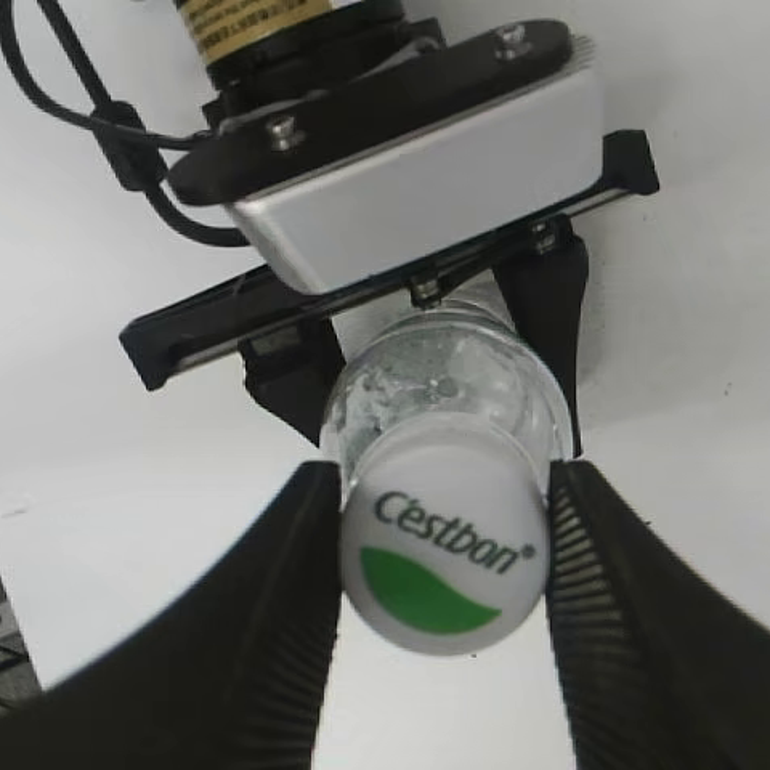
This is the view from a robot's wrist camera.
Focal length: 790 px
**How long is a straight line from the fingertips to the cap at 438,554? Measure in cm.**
1.5cm in a straight line.

